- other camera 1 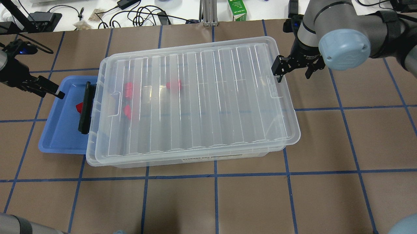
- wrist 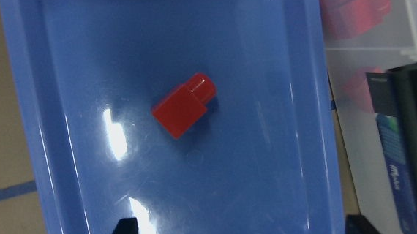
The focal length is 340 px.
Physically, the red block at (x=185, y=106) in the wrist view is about 2.3 inches in length.
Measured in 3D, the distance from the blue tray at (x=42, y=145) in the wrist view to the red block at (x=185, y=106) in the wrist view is 4.4 inches.
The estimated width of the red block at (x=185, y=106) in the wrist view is 1.3 inches.
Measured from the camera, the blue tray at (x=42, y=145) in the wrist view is 10.1 inches away.
